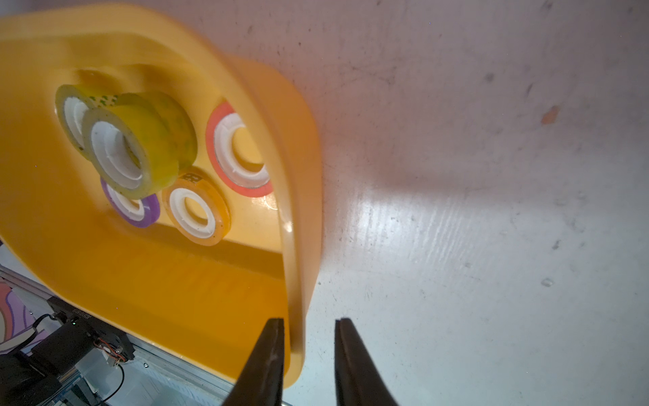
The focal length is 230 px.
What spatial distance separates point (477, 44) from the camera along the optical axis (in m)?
0.085

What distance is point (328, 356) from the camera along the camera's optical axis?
206mm

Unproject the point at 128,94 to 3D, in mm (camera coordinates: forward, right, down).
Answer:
(133, -109, -59)

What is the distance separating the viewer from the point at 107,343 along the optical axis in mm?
393

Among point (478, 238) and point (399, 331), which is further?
point (399, 331)

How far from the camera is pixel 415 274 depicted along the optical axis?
0.451ft

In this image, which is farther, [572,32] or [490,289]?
[490,289]

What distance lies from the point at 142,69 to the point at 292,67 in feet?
0.337

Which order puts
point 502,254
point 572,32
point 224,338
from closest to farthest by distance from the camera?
point 572,32
point 502,254
point 224,338

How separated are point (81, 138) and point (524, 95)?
25.7 cm

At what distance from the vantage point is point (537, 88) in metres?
0.084

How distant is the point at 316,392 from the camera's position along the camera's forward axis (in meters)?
0.242

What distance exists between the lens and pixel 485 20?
8.2 cm

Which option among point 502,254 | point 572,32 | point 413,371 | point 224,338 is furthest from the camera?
point 413,371

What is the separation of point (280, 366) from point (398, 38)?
126 mm

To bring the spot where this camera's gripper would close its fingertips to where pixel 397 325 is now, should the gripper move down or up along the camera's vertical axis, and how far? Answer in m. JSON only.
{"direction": "down", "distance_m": 0.030}

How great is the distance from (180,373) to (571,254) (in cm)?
48.2

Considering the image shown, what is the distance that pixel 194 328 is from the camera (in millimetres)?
157

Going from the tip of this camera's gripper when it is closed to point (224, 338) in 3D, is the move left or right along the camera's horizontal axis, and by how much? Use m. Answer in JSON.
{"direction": "left", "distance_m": 0.061}

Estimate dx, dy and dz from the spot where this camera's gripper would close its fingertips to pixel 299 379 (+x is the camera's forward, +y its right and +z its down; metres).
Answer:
(0.146, -0.017, 0.124)

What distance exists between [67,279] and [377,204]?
0.831ft

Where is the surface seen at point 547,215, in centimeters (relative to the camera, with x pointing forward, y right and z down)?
(10.1, 10.4, 0.5)

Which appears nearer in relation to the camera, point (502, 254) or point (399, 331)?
point (502, 254)

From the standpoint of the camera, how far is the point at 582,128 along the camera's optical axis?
85 millimetres

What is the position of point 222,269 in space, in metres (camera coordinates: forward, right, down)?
(0.189, -0.077, 0.051)

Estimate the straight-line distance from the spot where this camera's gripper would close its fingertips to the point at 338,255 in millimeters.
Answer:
61
